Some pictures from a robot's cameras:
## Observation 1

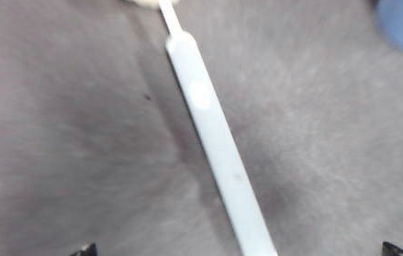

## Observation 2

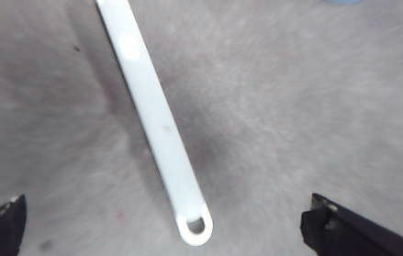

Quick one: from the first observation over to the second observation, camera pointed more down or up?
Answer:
down
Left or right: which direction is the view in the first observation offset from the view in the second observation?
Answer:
left
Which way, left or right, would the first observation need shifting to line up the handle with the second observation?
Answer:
left
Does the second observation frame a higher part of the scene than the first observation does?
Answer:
no
